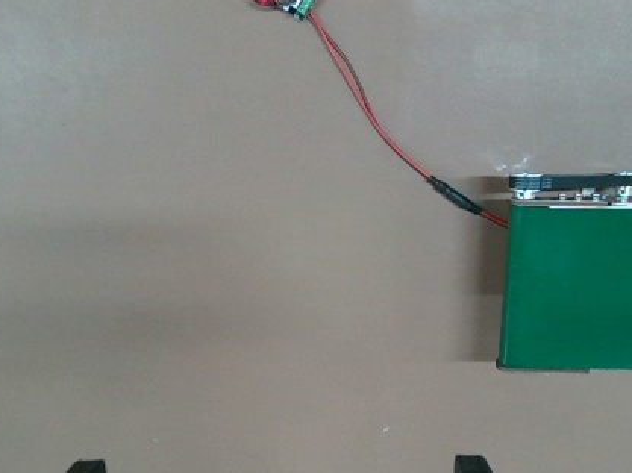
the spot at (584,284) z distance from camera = 51.2 centimeters
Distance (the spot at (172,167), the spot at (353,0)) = 23.2 centimeters
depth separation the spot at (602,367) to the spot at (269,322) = 7.9 centimeters
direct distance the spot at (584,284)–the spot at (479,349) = 13.4 centimeters
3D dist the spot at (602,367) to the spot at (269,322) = 31.9 centimeters
